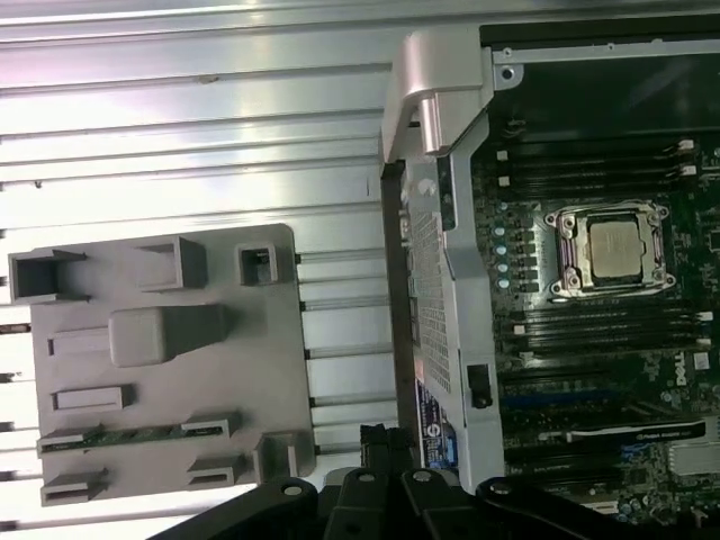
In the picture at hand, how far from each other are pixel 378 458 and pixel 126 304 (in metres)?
0.296

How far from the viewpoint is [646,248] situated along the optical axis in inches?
13.89

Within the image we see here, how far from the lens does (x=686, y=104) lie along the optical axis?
30.1 cm

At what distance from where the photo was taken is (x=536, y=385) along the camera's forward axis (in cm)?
35.2

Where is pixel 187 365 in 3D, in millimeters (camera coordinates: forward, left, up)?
(359, 138, -71)

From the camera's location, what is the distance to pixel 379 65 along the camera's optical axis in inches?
14.87

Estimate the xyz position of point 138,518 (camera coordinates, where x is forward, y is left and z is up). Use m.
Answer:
(0.361, 0.179, -0.198)

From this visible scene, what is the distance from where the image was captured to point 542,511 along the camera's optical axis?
0.099 m

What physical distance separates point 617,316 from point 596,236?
2.62 inches

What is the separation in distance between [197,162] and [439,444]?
304mm

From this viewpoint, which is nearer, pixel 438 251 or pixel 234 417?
pixel 438 251

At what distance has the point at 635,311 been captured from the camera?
1.164ft

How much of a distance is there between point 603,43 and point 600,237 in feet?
0.588

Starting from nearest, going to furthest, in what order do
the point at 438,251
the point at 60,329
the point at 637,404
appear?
the point at 438,251 < the point at 637,404 < the point at 60,329

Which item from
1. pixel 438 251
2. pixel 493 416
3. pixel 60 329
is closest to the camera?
pixel 493 416

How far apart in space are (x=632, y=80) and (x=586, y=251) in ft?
0.466

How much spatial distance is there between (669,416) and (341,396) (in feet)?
0.765

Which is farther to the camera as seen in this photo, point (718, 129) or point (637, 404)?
point (718, 129)

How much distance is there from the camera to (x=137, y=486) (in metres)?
0.355

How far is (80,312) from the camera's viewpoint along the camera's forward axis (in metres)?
0.359

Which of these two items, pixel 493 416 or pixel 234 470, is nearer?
pixel 493 416

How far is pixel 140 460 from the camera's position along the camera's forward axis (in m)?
0.355

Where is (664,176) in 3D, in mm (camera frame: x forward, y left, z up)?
(357, -248, 81)
